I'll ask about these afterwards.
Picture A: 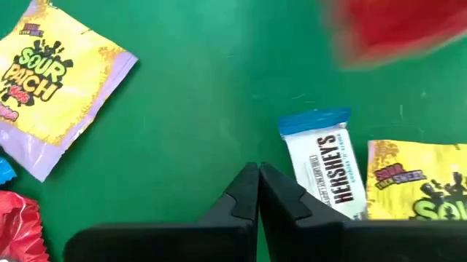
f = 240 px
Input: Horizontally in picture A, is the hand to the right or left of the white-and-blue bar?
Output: left
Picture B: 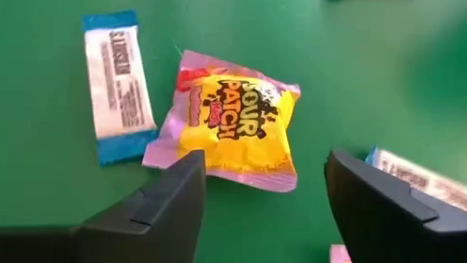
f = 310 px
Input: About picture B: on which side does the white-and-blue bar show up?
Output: left
